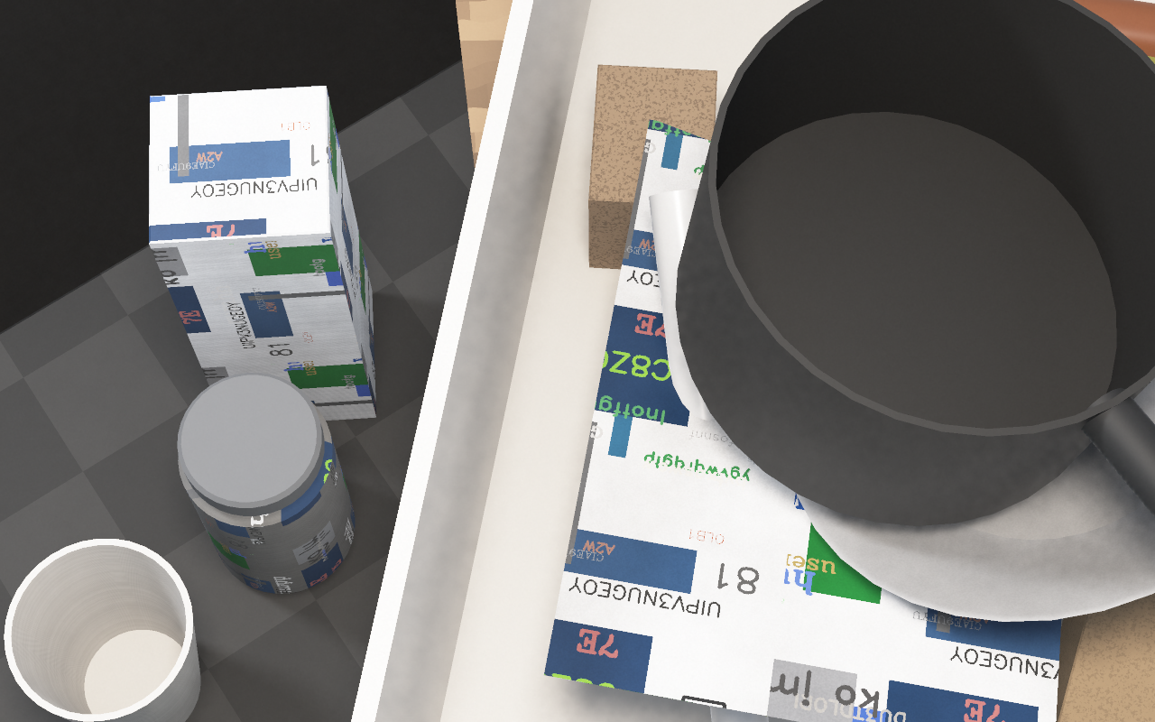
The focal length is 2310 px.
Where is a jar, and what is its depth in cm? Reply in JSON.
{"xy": [266, 482], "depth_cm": 98.9}
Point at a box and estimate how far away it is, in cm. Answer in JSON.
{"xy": [263, 241], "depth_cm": 94.2}
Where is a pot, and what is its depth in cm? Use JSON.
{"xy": [928, 254], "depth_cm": 99.6}
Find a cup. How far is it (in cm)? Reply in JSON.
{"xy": [105, 635], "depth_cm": 108.5}
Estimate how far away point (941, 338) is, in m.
0.982
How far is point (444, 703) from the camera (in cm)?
107.8
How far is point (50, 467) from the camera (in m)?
1.127
